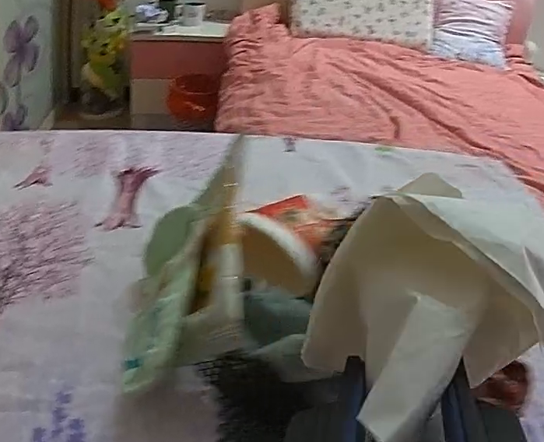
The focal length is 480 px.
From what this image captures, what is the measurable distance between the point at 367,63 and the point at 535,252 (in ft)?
5.79

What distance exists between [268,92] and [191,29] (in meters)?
0.81

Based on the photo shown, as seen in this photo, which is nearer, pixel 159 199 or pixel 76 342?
pixel 76 342

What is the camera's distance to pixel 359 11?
1934 millimetres

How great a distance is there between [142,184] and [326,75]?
1.23 metres

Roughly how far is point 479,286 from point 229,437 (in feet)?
0.60

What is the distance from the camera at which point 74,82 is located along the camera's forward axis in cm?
219.9

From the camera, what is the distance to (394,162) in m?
0.52

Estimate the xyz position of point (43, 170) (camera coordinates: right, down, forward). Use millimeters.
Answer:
(-231, -52, 436)

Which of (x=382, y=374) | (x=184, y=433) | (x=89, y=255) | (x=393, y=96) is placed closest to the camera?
(x=382, y=374)

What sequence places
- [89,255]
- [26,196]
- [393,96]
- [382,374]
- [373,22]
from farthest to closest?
[373,22]
[393,96]
[26,196]
[89,255]
[382,374]

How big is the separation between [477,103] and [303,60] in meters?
0.64

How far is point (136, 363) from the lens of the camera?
0.831ft

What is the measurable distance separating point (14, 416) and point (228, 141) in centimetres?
36.0

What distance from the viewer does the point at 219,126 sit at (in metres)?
1.31

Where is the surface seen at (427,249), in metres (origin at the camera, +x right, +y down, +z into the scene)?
(0.038, 0.007, 0.112)

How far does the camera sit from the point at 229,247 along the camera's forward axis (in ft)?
0.79

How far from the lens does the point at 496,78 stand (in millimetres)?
1850

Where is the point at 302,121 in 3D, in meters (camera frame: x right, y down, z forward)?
(0.072, -0.258, 1.225)

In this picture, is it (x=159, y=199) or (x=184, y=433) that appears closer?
(x=184, y=433)

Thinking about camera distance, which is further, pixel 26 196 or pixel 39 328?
pixel 26 196

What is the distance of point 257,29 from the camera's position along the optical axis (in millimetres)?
1800

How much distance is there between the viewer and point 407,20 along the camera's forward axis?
1969mm
